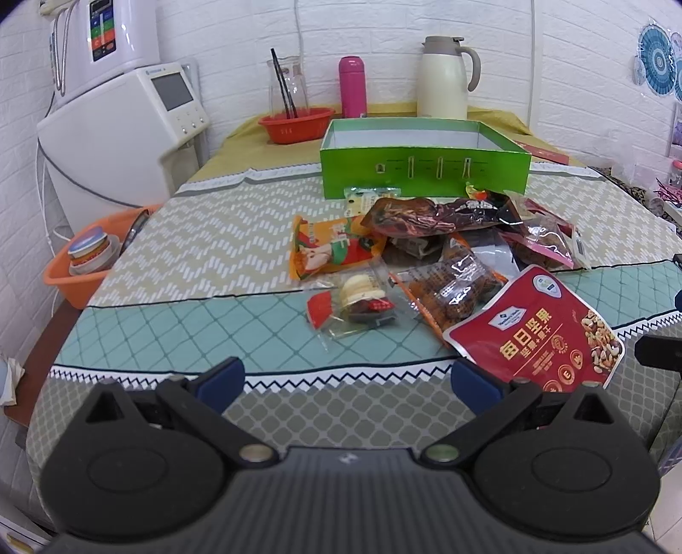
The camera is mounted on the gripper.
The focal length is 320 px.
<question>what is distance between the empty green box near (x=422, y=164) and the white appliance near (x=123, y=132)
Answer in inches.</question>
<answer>25.5 inches.</answer>
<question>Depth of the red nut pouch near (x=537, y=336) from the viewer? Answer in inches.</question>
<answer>7.2 inches.</answer>
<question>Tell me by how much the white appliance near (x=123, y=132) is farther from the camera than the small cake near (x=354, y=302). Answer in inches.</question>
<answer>12.0 inches.</answer>
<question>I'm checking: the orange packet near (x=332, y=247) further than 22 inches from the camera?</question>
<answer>No.</answer>
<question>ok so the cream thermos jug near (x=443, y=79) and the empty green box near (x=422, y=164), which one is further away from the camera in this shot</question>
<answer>The cream thermos jug.</answer>
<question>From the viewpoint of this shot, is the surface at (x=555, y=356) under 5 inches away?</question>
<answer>No.</answer>
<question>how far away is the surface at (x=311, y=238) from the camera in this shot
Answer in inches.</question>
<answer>11.0 inches.</answer>
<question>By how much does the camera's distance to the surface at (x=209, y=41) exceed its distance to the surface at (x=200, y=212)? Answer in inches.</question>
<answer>7.2 inches.</answer>
